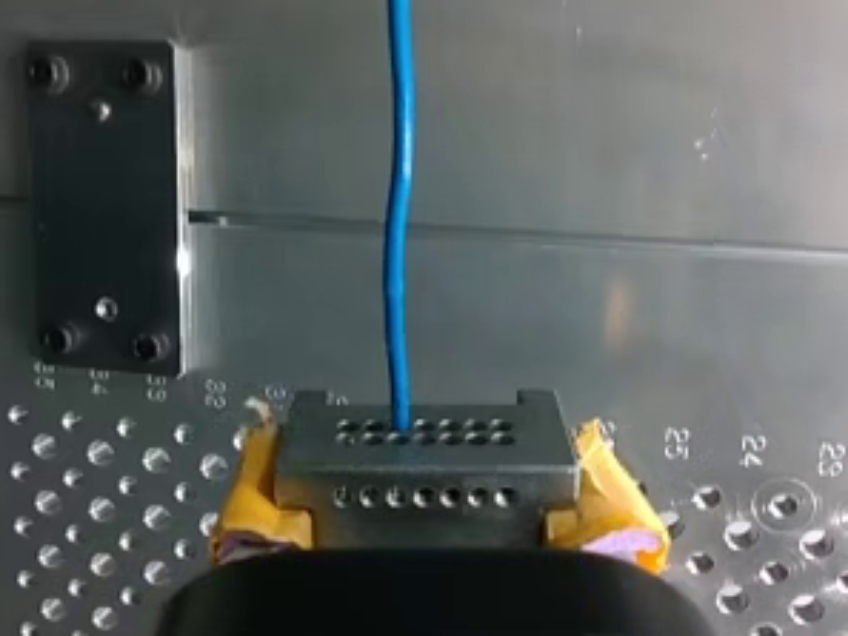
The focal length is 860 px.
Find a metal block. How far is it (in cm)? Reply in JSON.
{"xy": [104, 112], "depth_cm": 25.3}
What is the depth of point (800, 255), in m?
0.224
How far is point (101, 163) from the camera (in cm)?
25.8
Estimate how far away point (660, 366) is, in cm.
23.8
